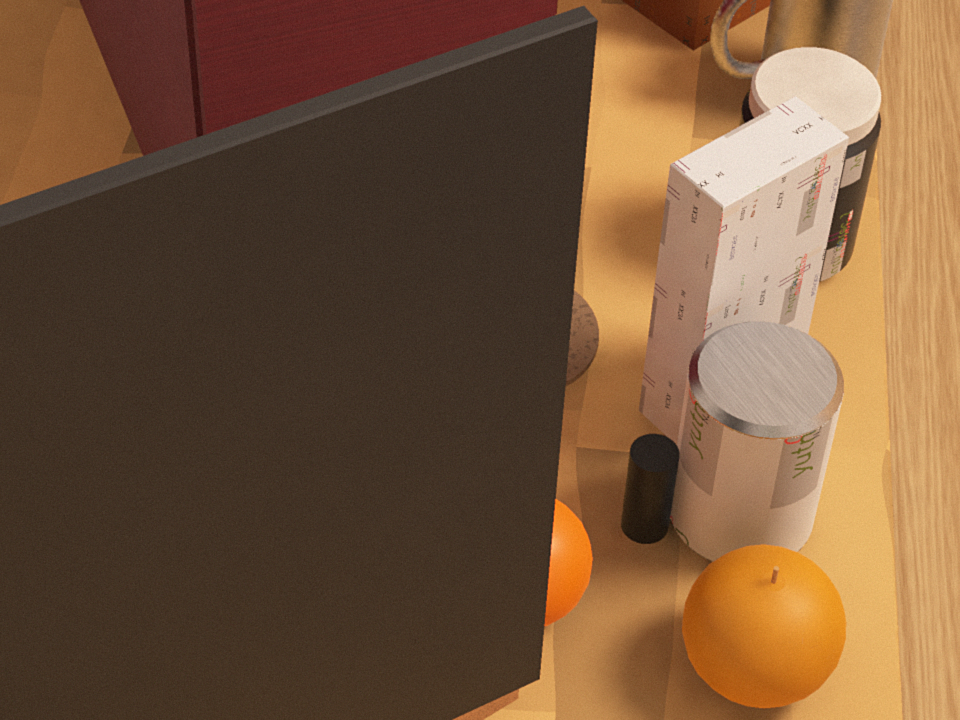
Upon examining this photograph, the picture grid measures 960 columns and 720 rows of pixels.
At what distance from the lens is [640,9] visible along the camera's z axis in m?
1.378

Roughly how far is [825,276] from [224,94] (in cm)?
36.4

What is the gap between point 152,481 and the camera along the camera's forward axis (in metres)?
0.694

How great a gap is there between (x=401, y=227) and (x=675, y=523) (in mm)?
460

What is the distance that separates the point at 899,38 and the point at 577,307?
1.626 m

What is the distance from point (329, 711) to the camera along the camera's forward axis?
846mm

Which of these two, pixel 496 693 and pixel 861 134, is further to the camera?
pixel 861 134

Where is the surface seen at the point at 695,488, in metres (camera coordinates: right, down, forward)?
(0.105, 0.063, 1.061)

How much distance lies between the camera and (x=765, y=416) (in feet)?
3.325

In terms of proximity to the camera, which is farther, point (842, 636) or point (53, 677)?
point (842, 636)

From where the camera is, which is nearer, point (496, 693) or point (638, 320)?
point (496, 693)

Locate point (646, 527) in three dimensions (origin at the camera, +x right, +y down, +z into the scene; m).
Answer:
(0.083, 0.084, 1.089)

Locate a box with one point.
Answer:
(739, 242)

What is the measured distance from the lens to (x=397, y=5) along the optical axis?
3.480ft

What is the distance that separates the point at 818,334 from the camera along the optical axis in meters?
1.200

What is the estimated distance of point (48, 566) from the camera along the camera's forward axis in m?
0.697

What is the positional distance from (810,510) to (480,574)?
0.948ft

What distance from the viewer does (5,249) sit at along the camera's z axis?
23.38 inches
